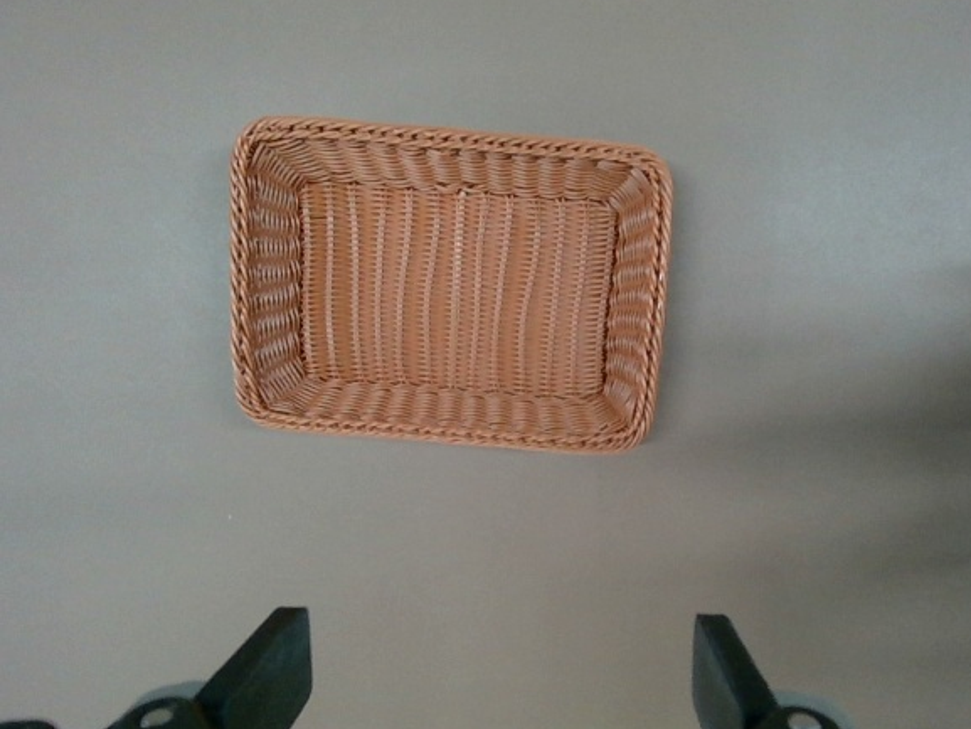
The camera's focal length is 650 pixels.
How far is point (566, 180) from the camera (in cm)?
53.9
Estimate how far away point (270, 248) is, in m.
0.538
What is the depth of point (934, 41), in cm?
54.9
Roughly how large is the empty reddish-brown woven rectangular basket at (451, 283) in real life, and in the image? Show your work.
Real span ~ 34.5 cm
Edge pixels: (231, 270), (664, 301)
Span in pixels = sqrt((664 - 231)**2 + (301 - 270)**2) = 434 px
